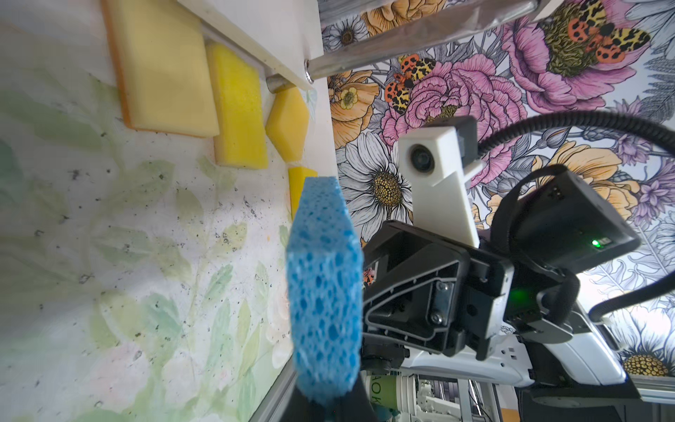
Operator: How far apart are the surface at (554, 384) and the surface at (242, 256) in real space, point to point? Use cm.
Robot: Somewhere around 45.2cm.
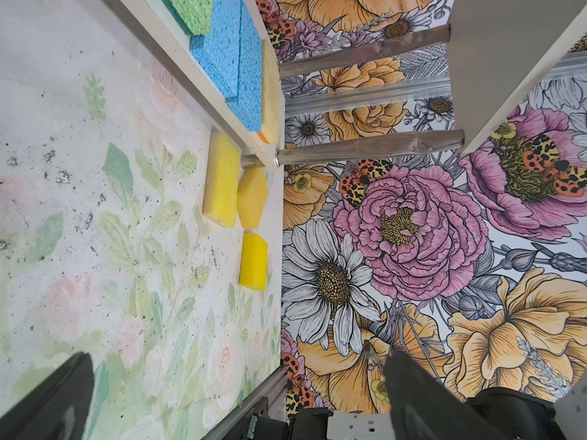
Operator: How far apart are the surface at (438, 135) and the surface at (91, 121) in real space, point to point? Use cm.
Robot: Somewhere around 44.6cm.
